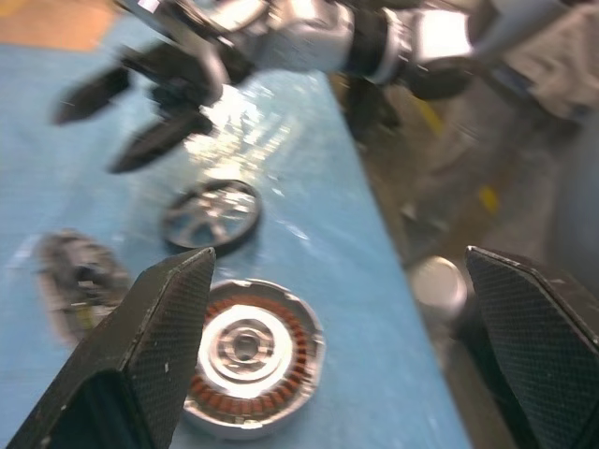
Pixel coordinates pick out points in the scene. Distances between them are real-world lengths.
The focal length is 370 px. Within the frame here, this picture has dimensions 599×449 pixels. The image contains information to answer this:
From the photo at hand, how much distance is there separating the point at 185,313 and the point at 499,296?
73mm

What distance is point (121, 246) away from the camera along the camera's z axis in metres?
0.31

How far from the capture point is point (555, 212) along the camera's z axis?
0.30m

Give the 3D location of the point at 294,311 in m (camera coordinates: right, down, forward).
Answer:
(-0.004, 0.057, 0.244)

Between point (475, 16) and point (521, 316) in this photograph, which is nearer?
point (521, 316)

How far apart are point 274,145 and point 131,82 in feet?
0.61

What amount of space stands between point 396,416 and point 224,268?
6.52 inches

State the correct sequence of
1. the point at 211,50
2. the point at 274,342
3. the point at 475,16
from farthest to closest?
1. the point at 475,16
2. the point at 211,50
3. the point at 274,342

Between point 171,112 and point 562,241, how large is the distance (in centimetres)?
32.2

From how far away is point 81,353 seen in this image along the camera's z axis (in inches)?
2.42

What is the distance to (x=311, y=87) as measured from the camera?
0.58m

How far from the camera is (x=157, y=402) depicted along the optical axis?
2.64 inches

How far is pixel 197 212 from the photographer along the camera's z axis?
317 millimetres

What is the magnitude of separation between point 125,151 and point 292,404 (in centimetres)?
20.9

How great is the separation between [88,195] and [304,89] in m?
0.36

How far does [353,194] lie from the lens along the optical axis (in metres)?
0.40

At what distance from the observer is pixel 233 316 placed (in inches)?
9.30

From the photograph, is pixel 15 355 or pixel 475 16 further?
pixel 475 16

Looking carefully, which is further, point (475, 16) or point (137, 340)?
point (475, 16)

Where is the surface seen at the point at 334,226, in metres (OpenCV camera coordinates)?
(0.032, 0.000, 0.356)

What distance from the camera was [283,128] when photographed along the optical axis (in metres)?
0.47

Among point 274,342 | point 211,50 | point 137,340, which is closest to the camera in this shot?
point 137,340

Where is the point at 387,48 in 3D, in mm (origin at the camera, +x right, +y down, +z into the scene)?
(80, -165, 338)
